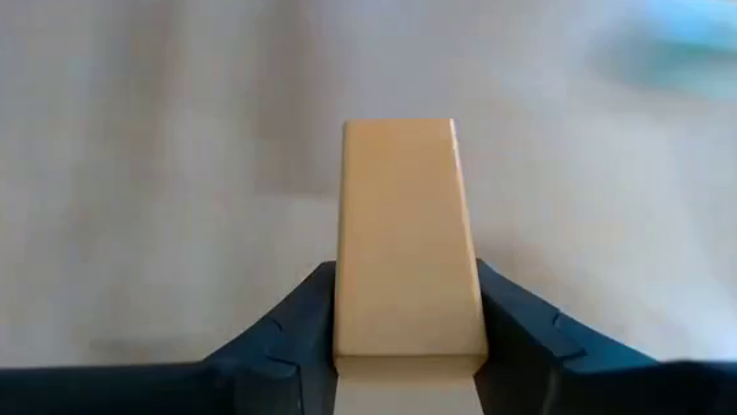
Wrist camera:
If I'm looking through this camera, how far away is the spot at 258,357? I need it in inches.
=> 2.4
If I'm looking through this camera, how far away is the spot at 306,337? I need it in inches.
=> 2.6
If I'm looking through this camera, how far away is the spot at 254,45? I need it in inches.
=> 7.3
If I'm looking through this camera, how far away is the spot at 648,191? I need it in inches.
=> 8.0
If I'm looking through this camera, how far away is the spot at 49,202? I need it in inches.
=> 5.7
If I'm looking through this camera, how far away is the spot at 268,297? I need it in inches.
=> 5.9
